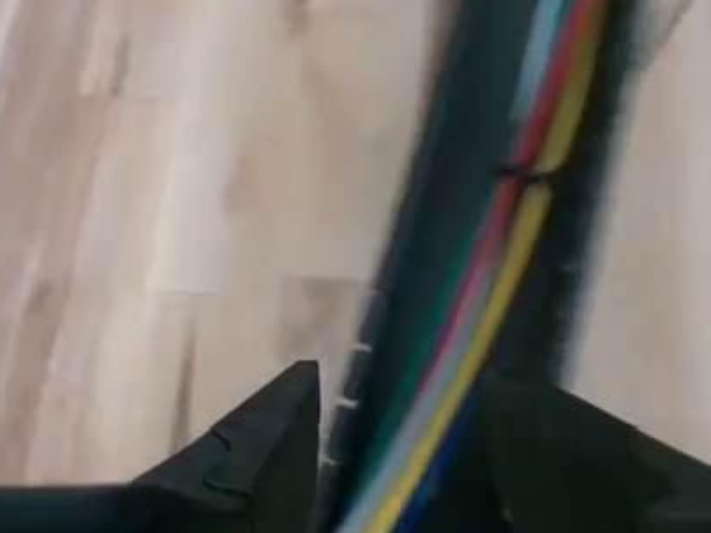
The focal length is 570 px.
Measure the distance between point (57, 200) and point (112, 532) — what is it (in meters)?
0.208

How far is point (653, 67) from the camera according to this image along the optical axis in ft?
0.666

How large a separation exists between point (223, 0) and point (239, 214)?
9.2cm

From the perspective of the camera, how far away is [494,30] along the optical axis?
0.206 metres

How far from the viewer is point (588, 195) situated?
7.38 inches

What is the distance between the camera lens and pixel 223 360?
192 mm

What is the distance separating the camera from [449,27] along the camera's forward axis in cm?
21.2

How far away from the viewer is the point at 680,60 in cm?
20.3

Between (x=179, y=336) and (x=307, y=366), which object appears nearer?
(x=307, y=366)

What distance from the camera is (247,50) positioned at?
0.732 ft

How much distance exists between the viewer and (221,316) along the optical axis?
19.6 cm

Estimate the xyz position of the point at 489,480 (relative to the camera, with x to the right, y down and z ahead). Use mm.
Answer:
(38, 62, 163)

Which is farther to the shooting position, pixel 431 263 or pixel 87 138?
pixel 87 138

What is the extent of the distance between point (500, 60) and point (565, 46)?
0.023 metres

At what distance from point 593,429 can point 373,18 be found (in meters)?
0.186

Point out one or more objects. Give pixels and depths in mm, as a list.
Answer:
- thin dark ziptie (530,173): 188 mm

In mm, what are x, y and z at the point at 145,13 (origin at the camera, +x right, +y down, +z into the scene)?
(-85, -102, 232)

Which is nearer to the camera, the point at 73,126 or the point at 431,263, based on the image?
the point at 431,263
